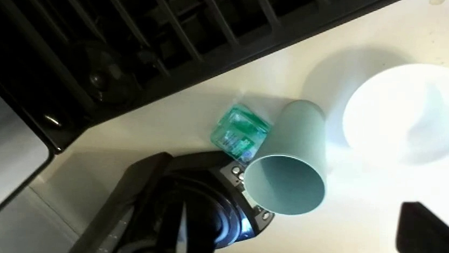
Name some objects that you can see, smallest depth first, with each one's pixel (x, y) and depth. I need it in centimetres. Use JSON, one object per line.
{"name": "light green cup", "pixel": [286, 175], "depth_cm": 48.4}
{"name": "green plastic packet", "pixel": [240, 132], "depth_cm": 50.1}

